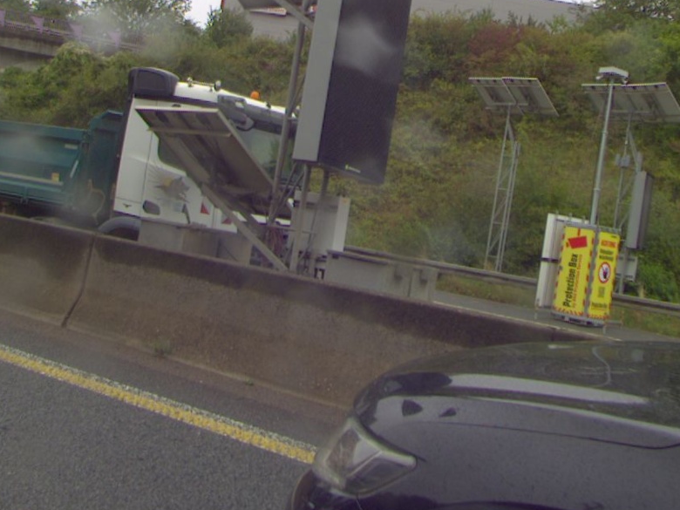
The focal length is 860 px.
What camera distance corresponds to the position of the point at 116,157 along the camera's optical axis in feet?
40.7

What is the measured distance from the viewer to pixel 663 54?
3410 cm

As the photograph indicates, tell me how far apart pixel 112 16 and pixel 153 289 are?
60.8 m

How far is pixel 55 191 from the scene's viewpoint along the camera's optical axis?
12.1 m

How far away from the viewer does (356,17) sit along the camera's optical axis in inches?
293

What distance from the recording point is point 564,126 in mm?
36362

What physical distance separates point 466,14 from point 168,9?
96.5ft

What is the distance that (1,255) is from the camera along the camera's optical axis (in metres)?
7.89

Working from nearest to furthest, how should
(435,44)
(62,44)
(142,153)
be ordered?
(142,153) → (435,44) → (62,44)

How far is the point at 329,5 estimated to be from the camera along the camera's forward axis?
7.27 m

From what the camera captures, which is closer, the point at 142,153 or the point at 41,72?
the point at 142,153

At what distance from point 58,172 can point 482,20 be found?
33.5 m

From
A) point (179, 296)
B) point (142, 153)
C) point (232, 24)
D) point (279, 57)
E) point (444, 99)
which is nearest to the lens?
point (179, 296)

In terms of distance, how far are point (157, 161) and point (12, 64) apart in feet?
140

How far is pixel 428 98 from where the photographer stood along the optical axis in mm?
39424

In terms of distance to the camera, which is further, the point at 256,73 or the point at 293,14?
the point at 256,73

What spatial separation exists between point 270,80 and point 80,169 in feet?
108

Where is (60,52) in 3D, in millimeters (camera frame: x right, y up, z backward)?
(-15500, 10750, -46245)

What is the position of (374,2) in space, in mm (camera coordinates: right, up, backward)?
(305, 2214, -7685)

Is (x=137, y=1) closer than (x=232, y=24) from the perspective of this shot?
Yes

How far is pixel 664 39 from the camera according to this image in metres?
34.5

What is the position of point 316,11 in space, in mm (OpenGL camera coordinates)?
(-231, 2206, -7964)

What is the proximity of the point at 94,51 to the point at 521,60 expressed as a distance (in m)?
23.4
